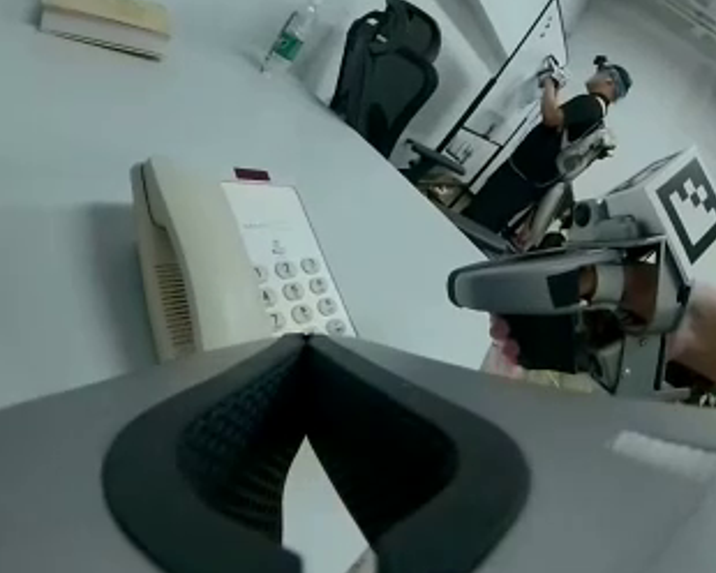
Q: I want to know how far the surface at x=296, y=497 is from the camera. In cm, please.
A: 23.7 centimetres.
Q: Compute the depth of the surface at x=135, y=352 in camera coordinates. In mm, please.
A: 218 millimetres.
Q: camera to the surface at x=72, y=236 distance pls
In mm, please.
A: 222 millimetres.
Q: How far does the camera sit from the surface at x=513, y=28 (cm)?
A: 203.7 centimetres.
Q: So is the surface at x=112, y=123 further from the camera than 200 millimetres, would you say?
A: Yes.
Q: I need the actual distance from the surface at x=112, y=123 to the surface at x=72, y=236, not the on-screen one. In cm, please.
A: 18.6 centimetres.
